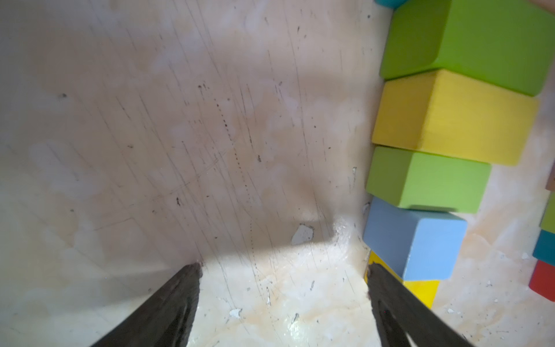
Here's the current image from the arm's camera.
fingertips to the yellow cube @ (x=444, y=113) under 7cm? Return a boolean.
false
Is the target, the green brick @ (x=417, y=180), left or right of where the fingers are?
right
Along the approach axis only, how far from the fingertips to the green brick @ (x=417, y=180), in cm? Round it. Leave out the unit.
1
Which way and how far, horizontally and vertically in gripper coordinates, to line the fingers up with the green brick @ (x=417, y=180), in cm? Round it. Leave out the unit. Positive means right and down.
6, -5
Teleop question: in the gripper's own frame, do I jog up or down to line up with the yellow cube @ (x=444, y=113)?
up
